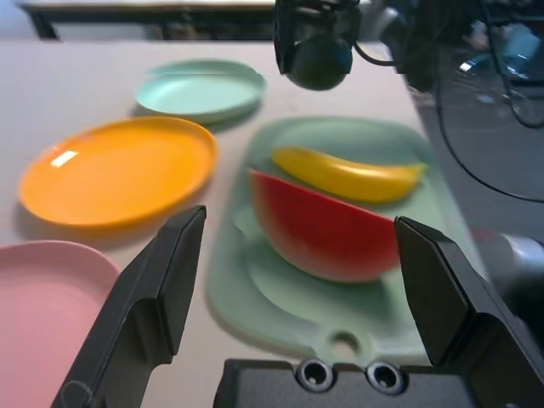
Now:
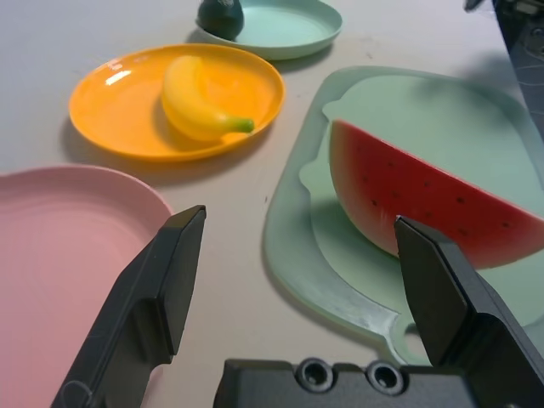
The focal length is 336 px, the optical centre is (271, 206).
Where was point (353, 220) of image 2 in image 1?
[277, 251]
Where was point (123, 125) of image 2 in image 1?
[73, 200]
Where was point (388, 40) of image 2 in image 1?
[307, 92]
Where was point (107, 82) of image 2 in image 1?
[55, 164]
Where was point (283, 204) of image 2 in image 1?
[221, 248]
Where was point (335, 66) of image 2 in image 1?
[263, 121]
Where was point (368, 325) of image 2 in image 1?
[297, 340]
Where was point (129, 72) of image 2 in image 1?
[77, 153]
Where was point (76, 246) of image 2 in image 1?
[33, 316]
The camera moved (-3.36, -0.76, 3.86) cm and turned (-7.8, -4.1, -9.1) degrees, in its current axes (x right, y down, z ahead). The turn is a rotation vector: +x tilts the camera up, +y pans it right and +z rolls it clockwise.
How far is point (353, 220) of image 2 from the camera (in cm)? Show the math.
In image 1: (277, 251)
Lens distortion: small
Corrected for the turn = (277, 251) rotated by (7.8, 4.1, 9.1) degrees = (297, 208)
Shift in x = 297 - 353 = -56 px
Pixels from centre = 297 - 271 = 26 px
Depth = (focal length * move right - pixels from centre * move ahead) / shift = (336 * (-3.36) - 26 * 3.86) / (-56) = (-1128.96 - 100.36) / (-56) = -1229.32 / (-56) = 22.0 cm
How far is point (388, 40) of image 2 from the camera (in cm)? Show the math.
In image 1: (307, 92)
Lens distortion: small
Corrected for the turn = (307, 92) rotated by (7.8, 4.1, 9.1) degrees = (357, 46)
Shift in x = 357 - 388 = -31 px
Pixels from centre = 357 - 271 = 86 px
Depth = (focal length * move right - pixels from centre * move ahead) / shift = (336 * (-3.36) - 86 * 3.86) / (-31) = (-1128.96 - 331.96) / (-31) = -1460.92 / (-31) = 47.1 cm
